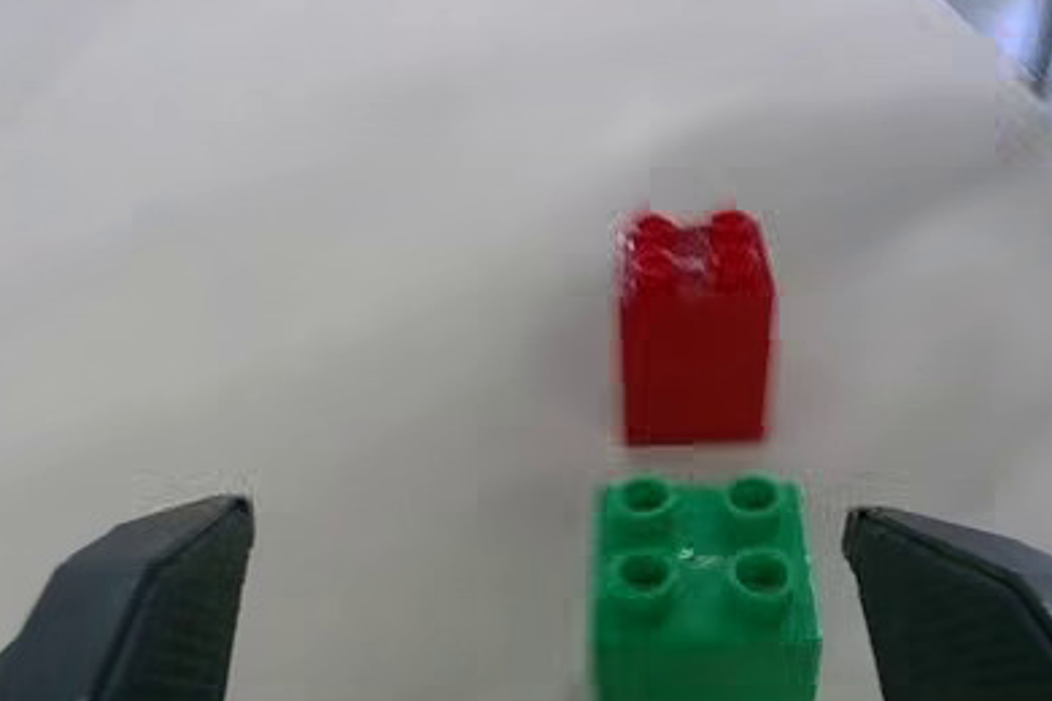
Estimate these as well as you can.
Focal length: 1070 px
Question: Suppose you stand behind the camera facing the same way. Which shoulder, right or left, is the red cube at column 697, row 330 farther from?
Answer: left

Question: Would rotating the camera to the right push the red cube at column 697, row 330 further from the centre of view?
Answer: no

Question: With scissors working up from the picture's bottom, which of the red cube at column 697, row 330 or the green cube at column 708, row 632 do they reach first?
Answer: the green cube

